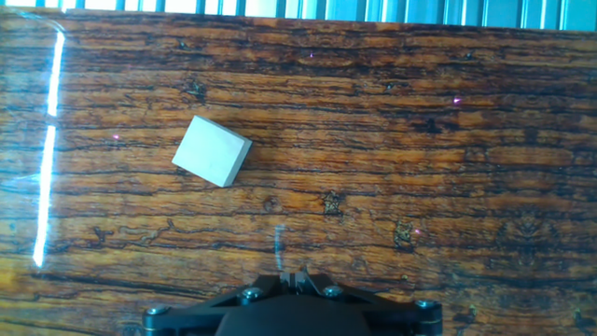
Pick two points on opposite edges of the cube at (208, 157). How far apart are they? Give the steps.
Real size ≈ 4.8 cm
Edges: (199, 176), (224, 128)
Size in the image = √((224 − 199)² + (176 − 128)²) = 54 px
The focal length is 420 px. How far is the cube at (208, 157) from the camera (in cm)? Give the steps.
Depth = focal length × real size ÷ size in the image = 420 × 4.8 ÷ 54 = 37.3 cm
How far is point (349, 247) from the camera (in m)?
0.422
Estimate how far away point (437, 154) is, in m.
0.421
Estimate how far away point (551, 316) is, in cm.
42.3
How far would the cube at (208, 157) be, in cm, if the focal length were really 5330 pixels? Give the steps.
Depth = focal length × real size ÷ size in the image = 5330 × 4.8 ÷ 54 = 473.8 cm
